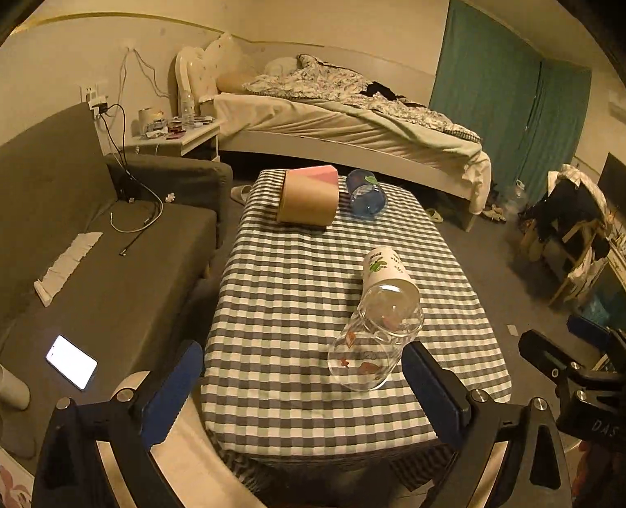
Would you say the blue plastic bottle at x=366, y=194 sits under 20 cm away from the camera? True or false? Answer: False.
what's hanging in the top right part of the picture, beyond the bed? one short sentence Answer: it's a long teal curtain.
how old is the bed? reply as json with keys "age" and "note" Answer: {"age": null, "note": "can't tell the bed's age from a photo"}
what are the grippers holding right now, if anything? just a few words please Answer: nothing, they look empty
